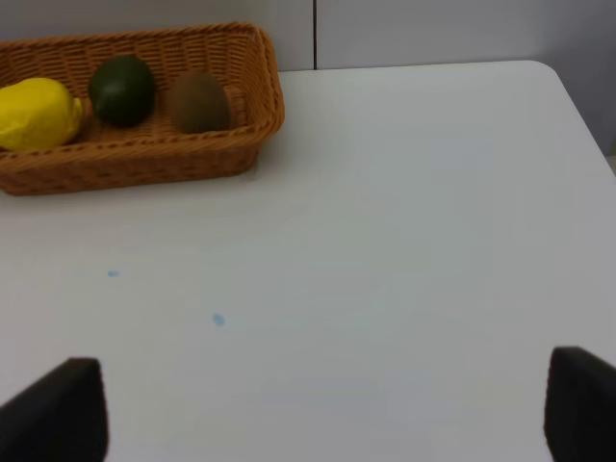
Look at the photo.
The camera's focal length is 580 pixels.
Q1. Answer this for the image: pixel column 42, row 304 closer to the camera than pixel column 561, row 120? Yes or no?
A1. yes

